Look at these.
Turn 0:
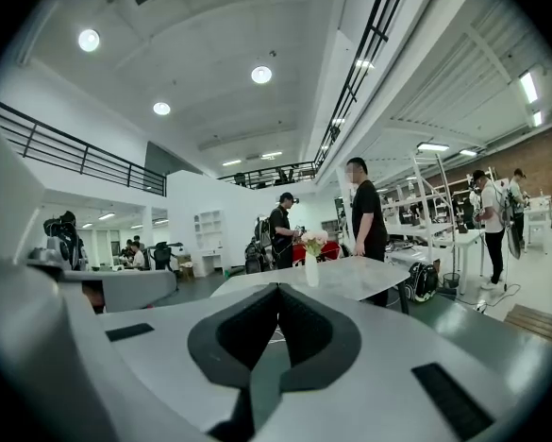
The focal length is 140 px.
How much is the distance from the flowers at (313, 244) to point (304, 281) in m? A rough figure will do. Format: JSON {"result_m": 0.3}
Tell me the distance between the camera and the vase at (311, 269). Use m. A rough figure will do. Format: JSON {"result_m": 0.8}
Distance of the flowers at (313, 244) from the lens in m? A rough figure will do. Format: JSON {"result_m": 0.8}
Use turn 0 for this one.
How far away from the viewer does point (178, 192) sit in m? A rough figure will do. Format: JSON {"result_m": 4.4}
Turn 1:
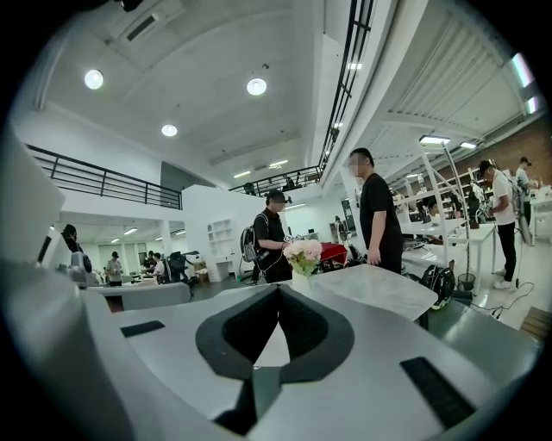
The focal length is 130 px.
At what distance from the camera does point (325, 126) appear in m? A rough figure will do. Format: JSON {"result_m": 4.5}
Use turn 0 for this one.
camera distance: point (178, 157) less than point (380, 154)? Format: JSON {"result": false}
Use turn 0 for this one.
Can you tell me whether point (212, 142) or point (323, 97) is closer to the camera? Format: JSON {"result": "point (323, 97)"}
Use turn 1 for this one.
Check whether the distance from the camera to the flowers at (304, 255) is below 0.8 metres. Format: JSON {"result": true}
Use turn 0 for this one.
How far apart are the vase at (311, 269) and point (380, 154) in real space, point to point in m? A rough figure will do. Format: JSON {"result_m": 4.3}
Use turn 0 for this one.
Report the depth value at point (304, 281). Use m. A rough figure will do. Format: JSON {"result_m": 0.9}
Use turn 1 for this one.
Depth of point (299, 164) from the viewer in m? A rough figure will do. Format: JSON {"result_m": 8.7}
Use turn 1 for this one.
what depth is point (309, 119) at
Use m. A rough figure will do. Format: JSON {"result_m": 4.5}
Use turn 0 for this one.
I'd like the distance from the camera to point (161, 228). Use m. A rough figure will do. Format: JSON {"result_m": 6.0}
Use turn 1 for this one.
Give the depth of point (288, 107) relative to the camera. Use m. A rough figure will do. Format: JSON {"result_m": 4.4}
